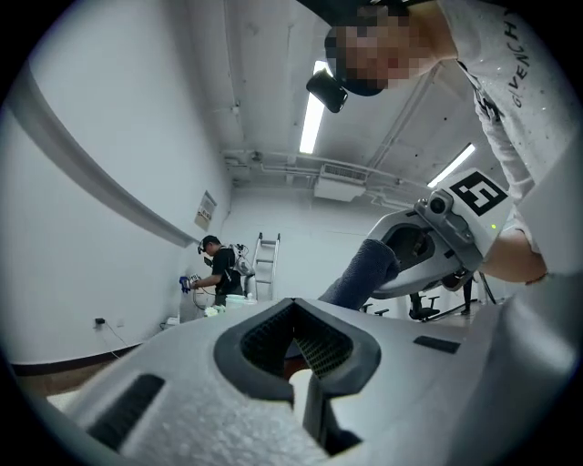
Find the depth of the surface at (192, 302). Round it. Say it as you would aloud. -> One hundred eighty-four centimetres
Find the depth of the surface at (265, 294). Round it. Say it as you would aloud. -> Two hundred twenty-seven centimetres
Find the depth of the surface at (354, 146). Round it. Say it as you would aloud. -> Two hundred thirty-three centimetres
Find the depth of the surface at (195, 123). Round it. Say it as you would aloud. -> One hundred thirty-one centimetres
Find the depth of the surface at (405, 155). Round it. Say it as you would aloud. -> Two hundred thirty-four centimetres
